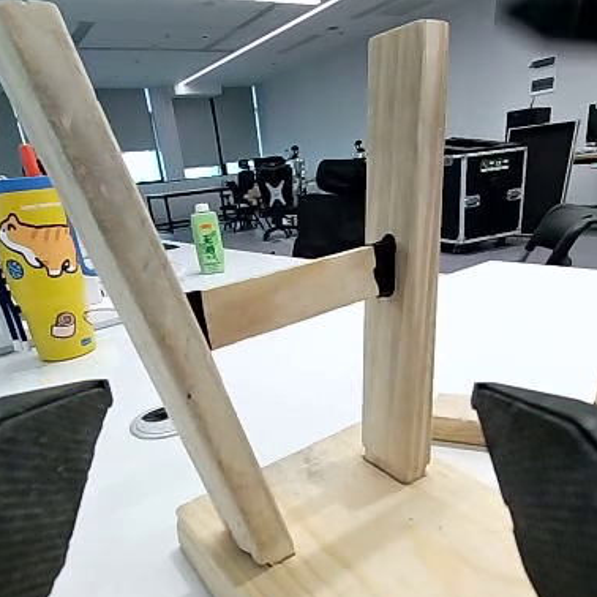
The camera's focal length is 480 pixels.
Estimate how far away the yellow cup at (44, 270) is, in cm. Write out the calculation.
Physical size: about 21.0 cm
Edges: (9, 178), (78, 356)
Size in pixels = sqrt((78 - 9)^2 + (356 - 178)^2) = 191 px
Distance from the camera = focal length * physical size / size in pixels = 480 * 21.0 / 191 = 52.8 cm
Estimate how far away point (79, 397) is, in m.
0.084
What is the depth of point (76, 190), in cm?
14.9
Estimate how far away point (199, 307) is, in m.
0.186
